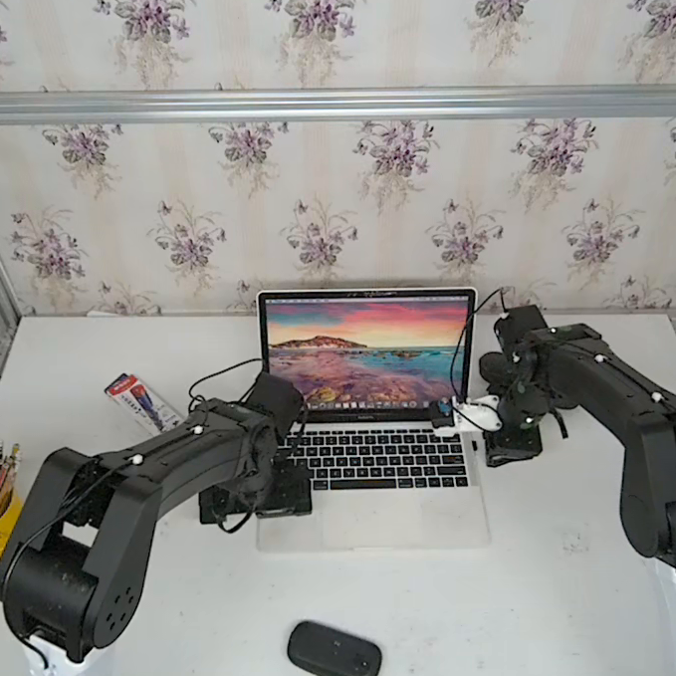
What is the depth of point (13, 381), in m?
1.145
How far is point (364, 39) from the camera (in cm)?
93.3
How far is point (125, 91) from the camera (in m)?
0.976
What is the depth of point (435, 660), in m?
0.869
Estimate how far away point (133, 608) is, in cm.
55.4
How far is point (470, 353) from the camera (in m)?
1.034
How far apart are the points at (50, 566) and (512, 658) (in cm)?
57.4
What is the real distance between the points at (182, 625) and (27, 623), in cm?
37.5
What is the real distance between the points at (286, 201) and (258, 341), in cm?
24.6
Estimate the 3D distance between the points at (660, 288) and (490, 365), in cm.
37.0
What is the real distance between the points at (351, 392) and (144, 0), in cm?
57.3
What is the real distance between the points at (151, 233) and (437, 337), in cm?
49.1
